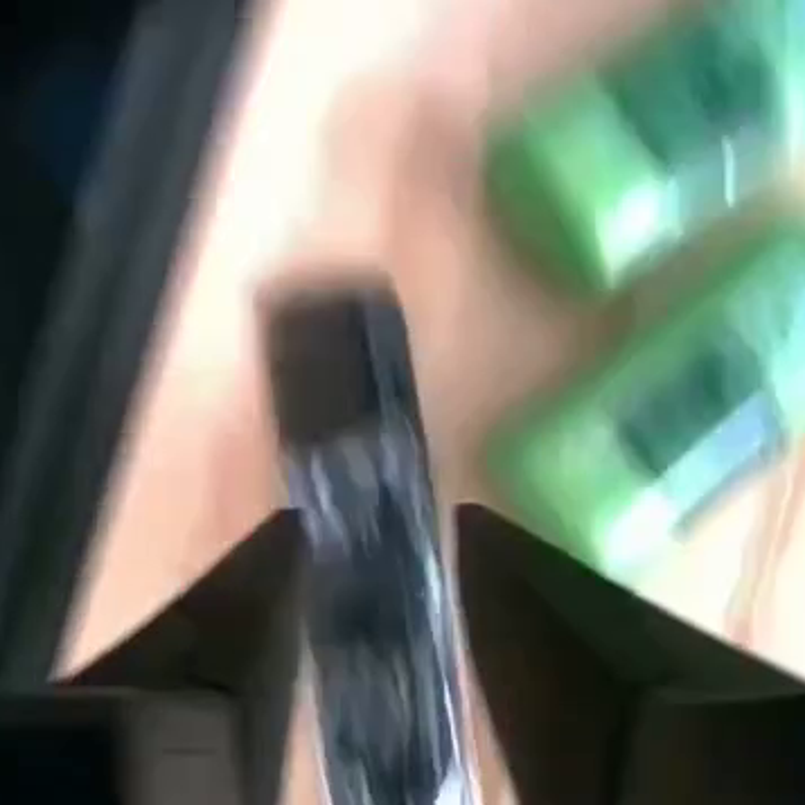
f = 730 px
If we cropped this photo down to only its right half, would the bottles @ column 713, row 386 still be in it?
yes
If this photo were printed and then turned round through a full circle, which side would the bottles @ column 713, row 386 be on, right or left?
right
